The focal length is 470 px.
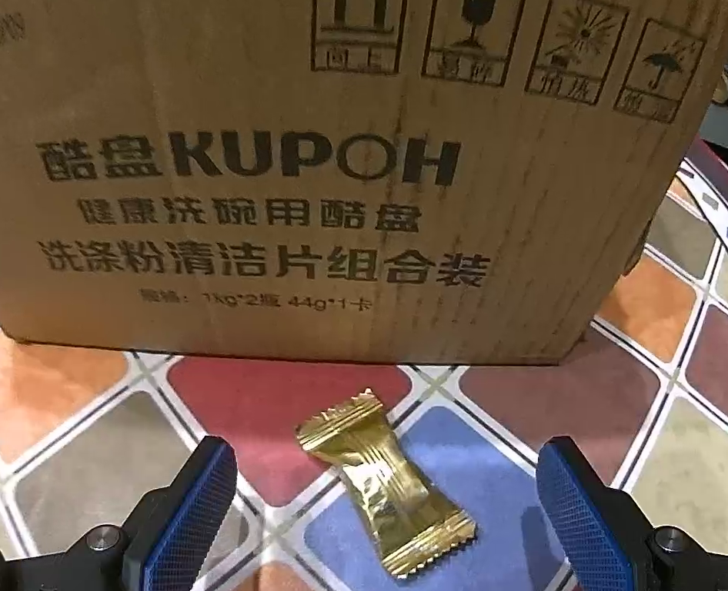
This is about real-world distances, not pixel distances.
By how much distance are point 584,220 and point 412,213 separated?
0.150 feet

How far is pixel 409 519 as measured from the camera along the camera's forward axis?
0.414 feet

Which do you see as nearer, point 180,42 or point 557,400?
point 180,42

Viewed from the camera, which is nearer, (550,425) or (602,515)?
(602,515)

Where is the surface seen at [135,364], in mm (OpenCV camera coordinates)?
(-87, 26, 164)

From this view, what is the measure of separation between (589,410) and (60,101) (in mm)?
193

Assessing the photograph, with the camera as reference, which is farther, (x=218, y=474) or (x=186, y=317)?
(x=186, y=317)

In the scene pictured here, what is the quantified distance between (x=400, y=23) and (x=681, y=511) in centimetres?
17.7

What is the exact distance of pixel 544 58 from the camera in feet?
0.268

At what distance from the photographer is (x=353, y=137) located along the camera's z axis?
0.098 meters

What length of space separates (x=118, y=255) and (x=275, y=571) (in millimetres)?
103

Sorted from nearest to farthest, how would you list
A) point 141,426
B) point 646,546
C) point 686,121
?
point 646,546
point 686,121
point 141,426

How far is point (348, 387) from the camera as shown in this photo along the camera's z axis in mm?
164

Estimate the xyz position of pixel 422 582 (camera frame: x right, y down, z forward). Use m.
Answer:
(0.016, 0.084, 0.119)

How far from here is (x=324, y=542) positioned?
127mm

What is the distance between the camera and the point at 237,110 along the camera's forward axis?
0.093 metres

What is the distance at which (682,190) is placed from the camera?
27.7 centimetres

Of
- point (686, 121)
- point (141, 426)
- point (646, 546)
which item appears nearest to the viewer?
point (646, 546)

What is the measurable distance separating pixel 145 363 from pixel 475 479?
12.6cm

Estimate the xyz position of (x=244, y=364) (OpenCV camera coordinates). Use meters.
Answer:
(-0.044, 0.025, 0.168)

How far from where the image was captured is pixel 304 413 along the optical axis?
15.7 centimetres

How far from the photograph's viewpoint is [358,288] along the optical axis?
13.7 centimetres

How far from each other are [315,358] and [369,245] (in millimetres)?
60
